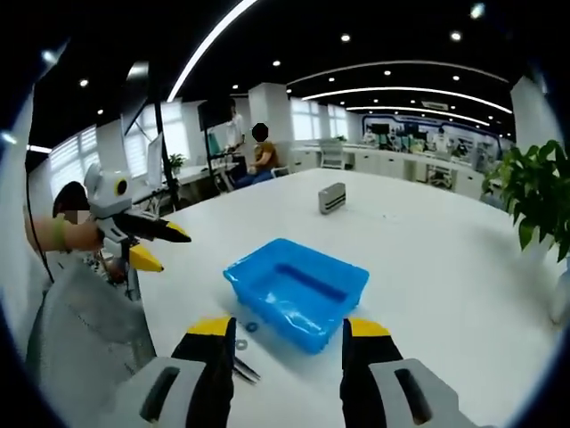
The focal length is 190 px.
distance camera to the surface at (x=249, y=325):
22.4 cm
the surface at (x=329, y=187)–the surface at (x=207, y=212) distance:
42.8 cm
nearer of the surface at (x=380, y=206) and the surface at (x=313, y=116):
The surface at (x=380, y=206)
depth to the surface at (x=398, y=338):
17.6 cm
